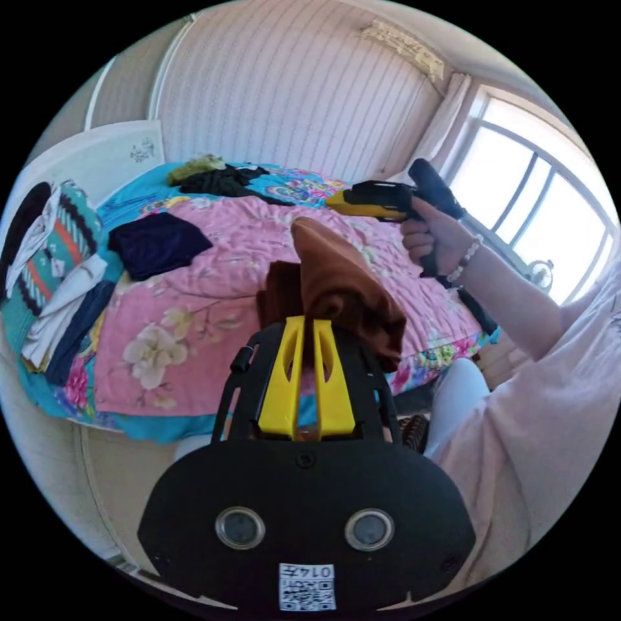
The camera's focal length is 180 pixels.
Between the surface at (442, 352) and the surface at (157, 359), what's closest to the camera? Answer in a sentence.

Of the two, the surface at (442, 352) and the surface at (157, 359), the one nearest the camera is the surface at (157, 359).

I want to know how far the surface at (216, 374) is from the surface at (241, 294). Answer in a sentence.

The Euclidean distance from the surface at (216, 374) to the surface at (241, 294) measures 19.4cm.

Find the distance between the surface at (157, 359) and the surface at (468, 385). Answer in a sentence.

The estimated distance from the surface at (468, 385) to the surface at (157, 359) is 80.0cm.

Depth to the surface at (216, 374), please. Answer in a sentence.

In camera coordinates, the surface at (216, 374) has a depth of 29.4cm.

